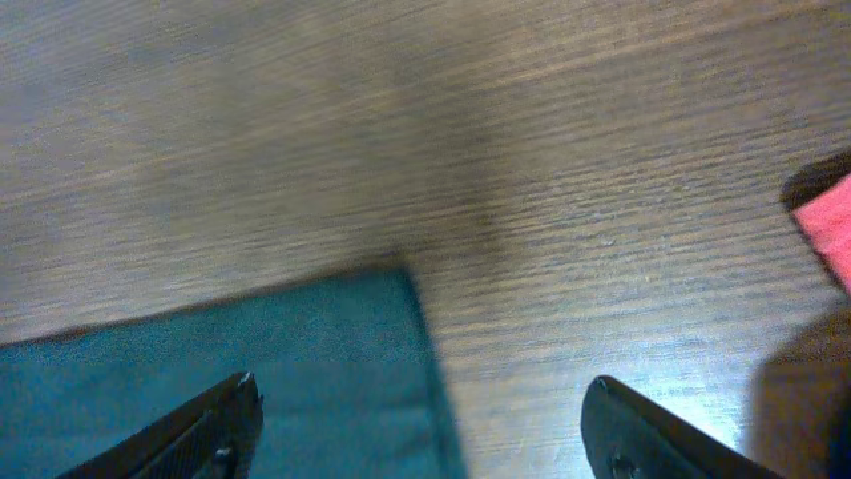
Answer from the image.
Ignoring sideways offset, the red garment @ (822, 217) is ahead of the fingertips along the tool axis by 3.7 cm.
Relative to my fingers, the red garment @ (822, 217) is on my right.
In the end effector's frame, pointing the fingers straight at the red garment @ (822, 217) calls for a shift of 10.9 cm to the right and 2.8 cm up.
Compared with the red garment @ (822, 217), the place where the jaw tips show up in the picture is lower.
